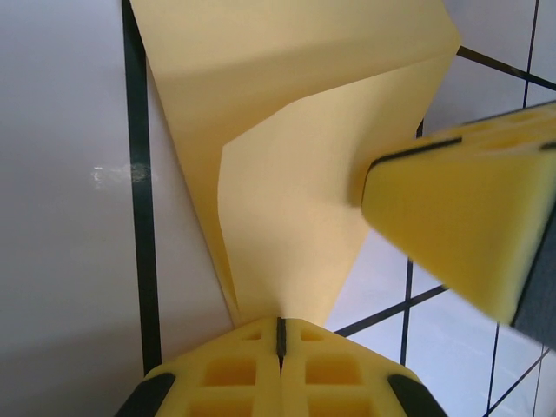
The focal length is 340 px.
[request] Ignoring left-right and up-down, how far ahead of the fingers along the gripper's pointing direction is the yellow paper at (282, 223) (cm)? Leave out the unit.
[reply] 1.1
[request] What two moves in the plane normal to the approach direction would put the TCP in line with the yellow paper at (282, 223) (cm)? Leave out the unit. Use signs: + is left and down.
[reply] [0.0, -2.9]
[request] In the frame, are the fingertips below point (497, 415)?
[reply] no
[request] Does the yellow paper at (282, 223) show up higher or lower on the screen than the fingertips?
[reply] higher
